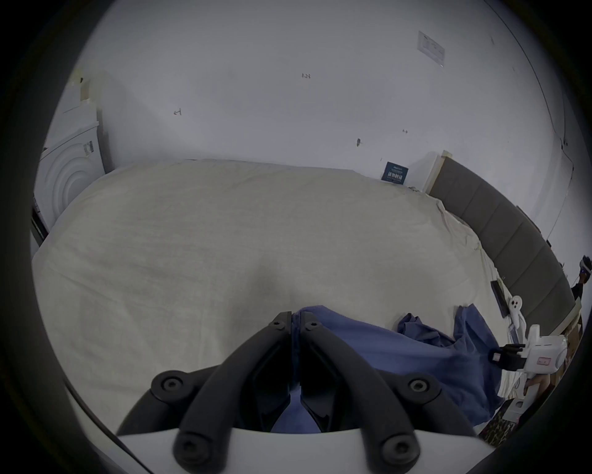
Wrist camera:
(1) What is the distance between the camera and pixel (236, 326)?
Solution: 23.5 cm
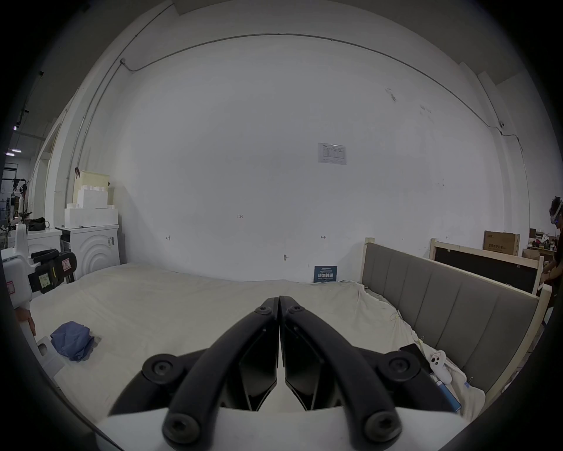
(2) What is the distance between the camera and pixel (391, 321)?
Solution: 55.4 cm
